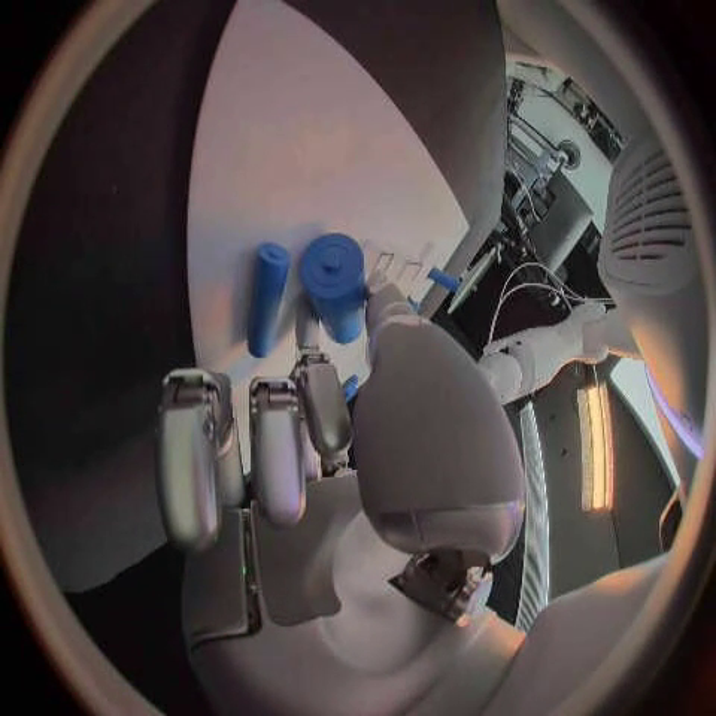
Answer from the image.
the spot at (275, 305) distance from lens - 87 mm.
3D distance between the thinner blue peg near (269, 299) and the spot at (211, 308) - 30 mm.
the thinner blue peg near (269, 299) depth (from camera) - 83 mm.
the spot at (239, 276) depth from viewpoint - 82 mm.
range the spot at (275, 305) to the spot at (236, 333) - 34 mm.
